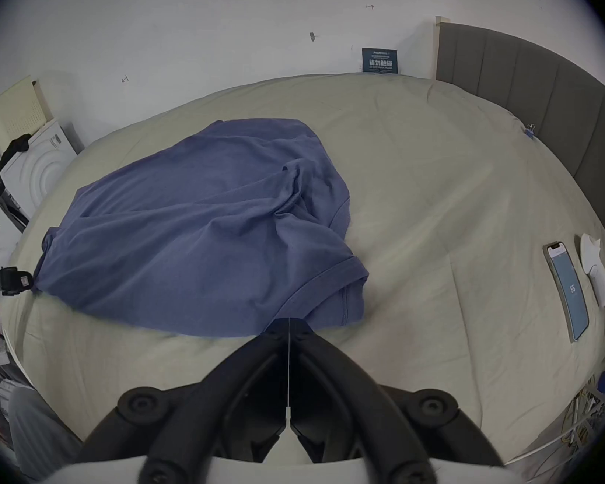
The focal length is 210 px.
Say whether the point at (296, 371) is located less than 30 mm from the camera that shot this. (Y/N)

N

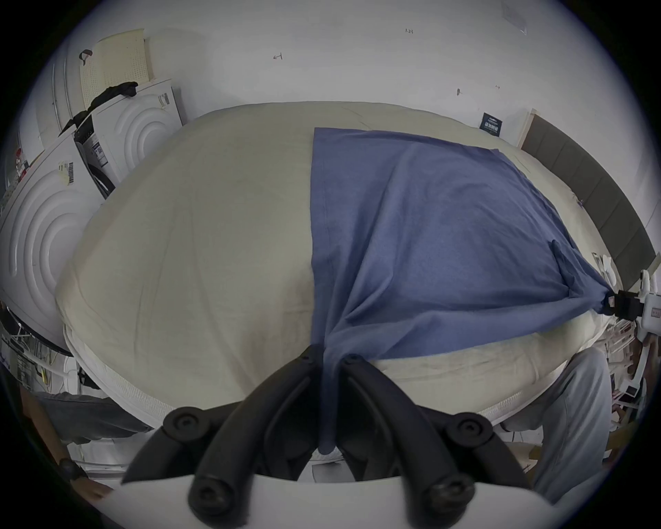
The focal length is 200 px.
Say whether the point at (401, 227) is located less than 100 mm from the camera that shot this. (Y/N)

N

